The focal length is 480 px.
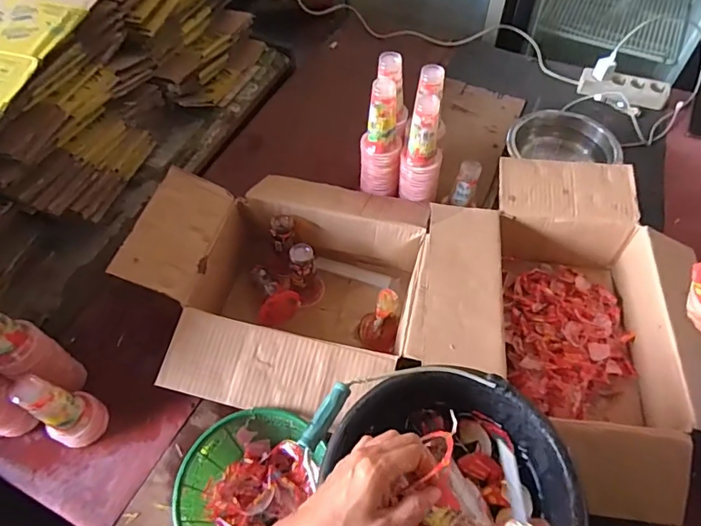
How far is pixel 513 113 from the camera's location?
1.160 metres

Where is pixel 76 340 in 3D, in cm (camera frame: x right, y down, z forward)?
(-46.6, 13.1, 82.3)

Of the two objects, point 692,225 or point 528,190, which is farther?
point 692,225

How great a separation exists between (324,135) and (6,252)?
28.97 inches

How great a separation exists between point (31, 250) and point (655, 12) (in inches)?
61.88

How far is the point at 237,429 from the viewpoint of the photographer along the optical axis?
2.245ft

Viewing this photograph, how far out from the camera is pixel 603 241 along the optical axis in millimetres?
839

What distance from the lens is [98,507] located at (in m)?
0.681

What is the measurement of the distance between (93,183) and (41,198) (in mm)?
106

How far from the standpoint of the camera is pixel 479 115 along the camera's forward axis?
1.166 m

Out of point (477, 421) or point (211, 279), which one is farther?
point (211, 279)

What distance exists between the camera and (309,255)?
80.7 cm

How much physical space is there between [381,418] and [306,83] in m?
0.924

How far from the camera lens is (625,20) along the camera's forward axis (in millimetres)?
1342

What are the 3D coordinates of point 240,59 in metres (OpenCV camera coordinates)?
(-0.271, -0.505, 1.197)

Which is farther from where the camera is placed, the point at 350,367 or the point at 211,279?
the point at 211,279

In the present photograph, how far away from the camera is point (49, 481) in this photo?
703 millimetres

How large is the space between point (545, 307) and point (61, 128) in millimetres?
864

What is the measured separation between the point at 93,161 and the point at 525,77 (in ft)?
3.536

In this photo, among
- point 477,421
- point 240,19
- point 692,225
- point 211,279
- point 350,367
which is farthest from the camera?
point 240,19

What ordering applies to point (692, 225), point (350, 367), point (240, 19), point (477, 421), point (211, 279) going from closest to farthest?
point (477, 421)
point (350, 367)
point (211, 279)
point (692, 225)
point (240, 19)

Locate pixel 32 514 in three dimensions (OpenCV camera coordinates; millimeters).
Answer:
(-597, 471, 907)

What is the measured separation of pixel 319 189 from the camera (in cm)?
90.0
